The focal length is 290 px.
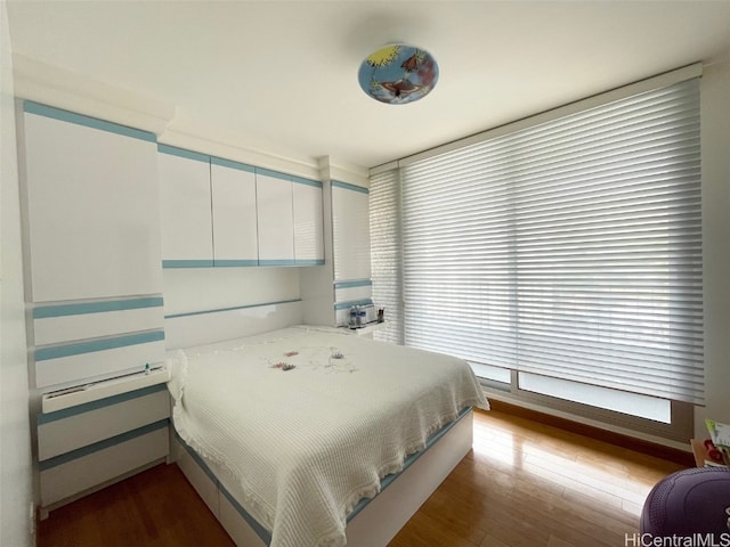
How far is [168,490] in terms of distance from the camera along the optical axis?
1748mm

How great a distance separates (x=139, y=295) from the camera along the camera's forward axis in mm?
1835

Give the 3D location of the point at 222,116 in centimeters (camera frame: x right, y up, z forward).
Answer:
(-105, 116, 214)

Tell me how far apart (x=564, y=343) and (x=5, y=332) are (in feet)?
9.14

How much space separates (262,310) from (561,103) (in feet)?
10.1

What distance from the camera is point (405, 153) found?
3039mm

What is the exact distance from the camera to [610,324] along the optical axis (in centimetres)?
200

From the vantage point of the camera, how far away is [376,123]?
2.32m

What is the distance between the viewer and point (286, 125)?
7.57 feet

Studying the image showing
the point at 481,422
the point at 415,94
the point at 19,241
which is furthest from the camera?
the point at 481,422

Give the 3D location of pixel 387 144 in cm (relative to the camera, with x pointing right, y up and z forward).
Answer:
(21, 123, 276)

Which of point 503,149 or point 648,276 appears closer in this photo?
point 648,276

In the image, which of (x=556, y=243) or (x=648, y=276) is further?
(x=556, y=243)

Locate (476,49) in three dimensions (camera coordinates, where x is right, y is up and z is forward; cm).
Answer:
(58, 118, 152)

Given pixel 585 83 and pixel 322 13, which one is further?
pixel 585 83

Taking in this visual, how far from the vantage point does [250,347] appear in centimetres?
242

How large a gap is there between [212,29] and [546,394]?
10.7 feet

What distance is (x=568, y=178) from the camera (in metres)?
2.15

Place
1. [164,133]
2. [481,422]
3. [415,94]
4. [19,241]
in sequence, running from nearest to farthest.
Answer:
[19,241] < [415,94] < [164,133] < [481,422]

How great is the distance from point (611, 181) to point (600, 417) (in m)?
1.72

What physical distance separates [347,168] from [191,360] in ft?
7.81

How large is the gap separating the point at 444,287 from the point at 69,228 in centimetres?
277

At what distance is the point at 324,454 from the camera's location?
3.58 feet
